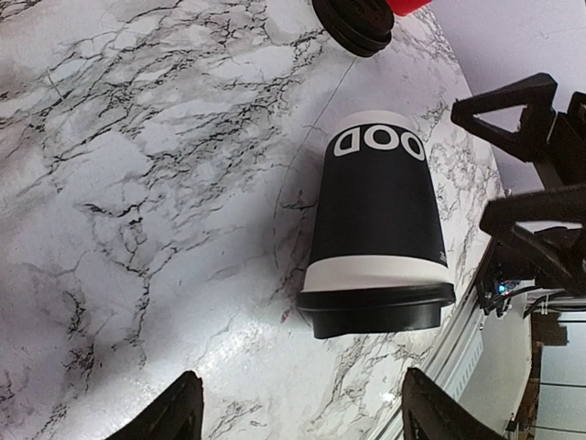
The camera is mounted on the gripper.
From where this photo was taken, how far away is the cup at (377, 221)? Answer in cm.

Estimated at 13.9 cm.

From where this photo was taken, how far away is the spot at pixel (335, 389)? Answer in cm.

Estimated at 19.7 cm.

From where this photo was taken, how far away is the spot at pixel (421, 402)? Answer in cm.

Estimated at 7.4 cm.

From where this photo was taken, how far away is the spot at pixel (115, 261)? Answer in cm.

Estimated at 12.6 cm.

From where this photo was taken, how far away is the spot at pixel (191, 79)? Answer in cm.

Estimated at 15.8 cm.

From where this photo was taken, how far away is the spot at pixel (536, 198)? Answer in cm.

Estimated at 10.2 cm.

